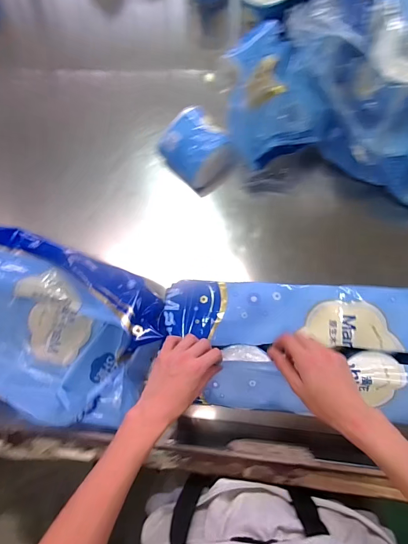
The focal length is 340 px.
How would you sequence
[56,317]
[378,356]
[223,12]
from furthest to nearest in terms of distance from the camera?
[223,12] > [56,317] > [378,356]

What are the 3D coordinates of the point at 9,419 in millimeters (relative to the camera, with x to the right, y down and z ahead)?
(-339, 257, 584)

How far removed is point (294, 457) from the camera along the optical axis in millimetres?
505

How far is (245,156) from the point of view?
60.9cm

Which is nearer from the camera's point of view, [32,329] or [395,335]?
[395,335]

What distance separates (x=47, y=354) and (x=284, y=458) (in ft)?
1.57

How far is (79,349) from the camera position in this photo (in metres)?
0.68

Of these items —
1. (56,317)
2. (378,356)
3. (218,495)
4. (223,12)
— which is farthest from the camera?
(223,12)

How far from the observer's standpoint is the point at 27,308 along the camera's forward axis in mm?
713

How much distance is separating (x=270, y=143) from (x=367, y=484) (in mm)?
541

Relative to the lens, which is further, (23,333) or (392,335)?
(23,333)

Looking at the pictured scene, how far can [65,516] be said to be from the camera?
0.36 metres

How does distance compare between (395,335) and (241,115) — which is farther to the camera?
(241,115)

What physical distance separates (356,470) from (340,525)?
82 mm

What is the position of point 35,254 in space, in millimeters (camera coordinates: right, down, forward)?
(-331, -34, 661)

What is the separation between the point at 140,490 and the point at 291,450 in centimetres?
25.1

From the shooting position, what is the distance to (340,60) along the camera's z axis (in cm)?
51.9

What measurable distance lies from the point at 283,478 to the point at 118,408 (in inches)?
10.60

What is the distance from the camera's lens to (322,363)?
0.43 meters

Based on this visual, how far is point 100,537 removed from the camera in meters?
0.37

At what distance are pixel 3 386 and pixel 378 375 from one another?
68.9 centimetres

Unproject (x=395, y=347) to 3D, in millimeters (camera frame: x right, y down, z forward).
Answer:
(297, 118, 522)

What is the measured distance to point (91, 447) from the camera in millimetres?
505
